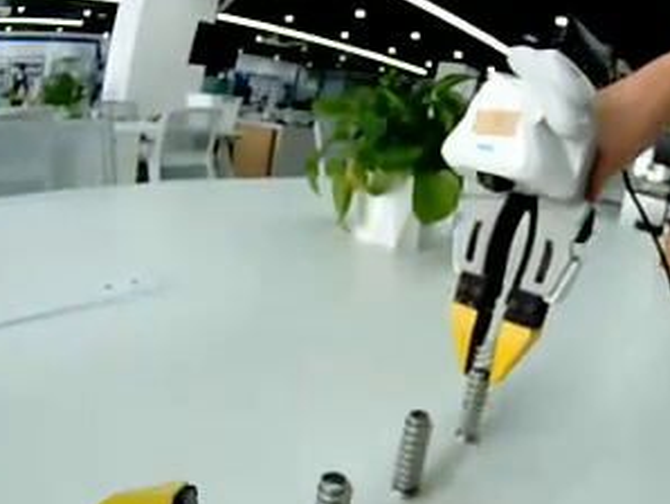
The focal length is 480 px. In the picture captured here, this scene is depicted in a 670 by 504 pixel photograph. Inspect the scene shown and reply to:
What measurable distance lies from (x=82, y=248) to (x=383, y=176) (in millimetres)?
468

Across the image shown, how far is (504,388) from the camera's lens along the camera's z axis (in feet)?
1.26

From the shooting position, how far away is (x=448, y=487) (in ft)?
0.86

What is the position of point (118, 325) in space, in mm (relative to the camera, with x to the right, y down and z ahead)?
(-212, 64, 420)

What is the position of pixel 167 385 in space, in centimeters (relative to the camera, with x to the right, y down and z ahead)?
(-13.2, 9.7, 33.9)

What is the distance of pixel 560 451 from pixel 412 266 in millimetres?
424

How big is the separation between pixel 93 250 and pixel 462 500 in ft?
1.84

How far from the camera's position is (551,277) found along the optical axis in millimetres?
257

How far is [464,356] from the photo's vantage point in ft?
0.99

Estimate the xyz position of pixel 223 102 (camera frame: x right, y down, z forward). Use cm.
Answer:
(-82.1, -103.7, 319.2)

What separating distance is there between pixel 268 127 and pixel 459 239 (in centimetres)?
476.5

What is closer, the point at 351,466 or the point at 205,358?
the point at 351,466

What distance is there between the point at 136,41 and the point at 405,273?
5680mm

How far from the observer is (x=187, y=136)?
9.976 feet

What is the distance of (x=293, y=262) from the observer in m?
0.66

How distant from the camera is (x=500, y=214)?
282 mm

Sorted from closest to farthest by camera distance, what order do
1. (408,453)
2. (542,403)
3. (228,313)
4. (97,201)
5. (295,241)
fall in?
(408,453) → (542,403) → (228,313) → (295,241) → (97,201)

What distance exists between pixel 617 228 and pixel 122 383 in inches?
64.58

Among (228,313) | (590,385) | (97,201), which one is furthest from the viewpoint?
(97,201)

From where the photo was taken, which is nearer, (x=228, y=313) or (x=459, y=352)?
(x=459, y=352)

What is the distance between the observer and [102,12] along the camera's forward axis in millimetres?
5562

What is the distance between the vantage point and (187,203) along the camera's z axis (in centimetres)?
92.4

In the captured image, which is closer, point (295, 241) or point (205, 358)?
point (205, 358)
